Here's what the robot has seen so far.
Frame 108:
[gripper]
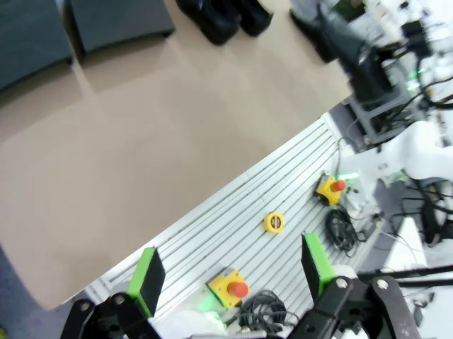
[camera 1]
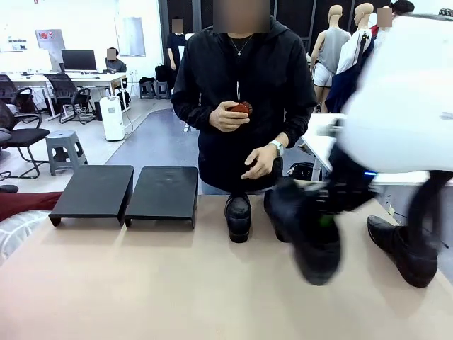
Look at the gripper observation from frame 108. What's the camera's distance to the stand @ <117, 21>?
0.427m
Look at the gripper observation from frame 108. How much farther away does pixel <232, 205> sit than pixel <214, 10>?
0.149m
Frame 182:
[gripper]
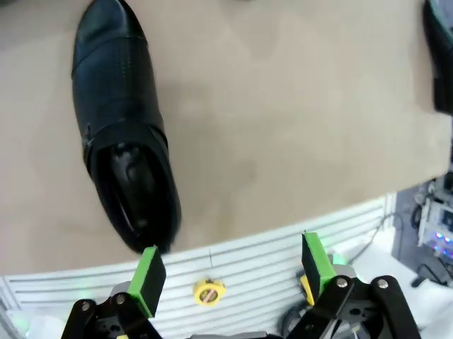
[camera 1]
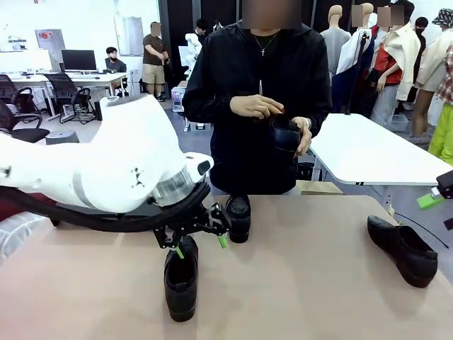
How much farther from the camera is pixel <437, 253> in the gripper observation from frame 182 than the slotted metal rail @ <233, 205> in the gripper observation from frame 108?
1.423m
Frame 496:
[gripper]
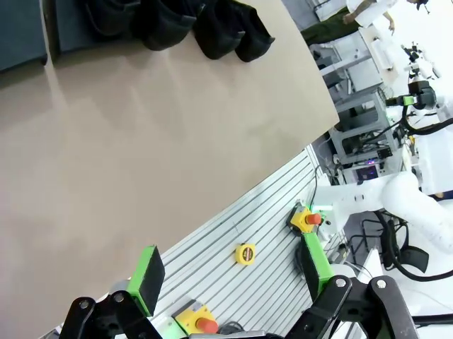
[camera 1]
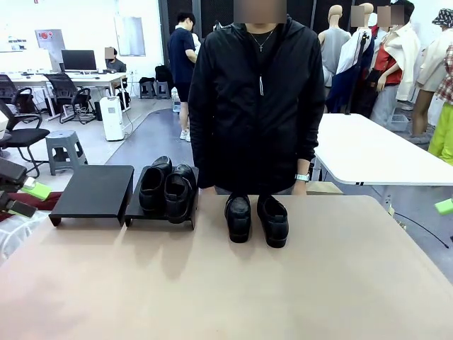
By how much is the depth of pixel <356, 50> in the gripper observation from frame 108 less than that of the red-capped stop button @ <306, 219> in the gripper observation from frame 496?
0.347m
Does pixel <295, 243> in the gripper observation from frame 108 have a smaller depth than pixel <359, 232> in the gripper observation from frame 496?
yes
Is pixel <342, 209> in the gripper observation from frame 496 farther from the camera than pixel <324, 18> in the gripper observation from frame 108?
yes
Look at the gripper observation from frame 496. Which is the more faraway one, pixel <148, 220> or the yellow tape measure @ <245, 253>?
the yellow tape measure @ <245, 253>
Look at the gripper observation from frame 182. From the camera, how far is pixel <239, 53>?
0.286m
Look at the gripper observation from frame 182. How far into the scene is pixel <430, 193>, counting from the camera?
1.846m
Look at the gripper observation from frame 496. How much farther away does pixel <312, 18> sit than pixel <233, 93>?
2.957m
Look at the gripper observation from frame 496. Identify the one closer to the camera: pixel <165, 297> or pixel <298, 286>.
pixel <165, 297>
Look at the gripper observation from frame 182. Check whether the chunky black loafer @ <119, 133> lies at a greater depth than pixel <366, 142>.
no
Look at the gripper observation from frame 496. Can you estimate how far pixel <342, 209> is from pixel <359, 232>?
2.413m
